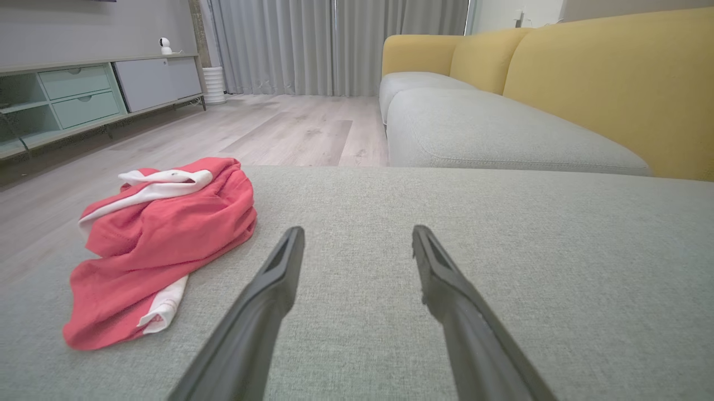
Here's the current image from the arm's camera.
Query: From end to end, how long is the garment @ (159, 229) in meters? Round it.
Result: 0.18 m.
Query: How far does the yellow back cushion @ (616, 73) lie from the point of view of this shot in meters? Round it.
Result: 0.75 m.
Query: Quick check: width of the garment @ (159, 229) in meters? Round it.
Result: 0.10 m.
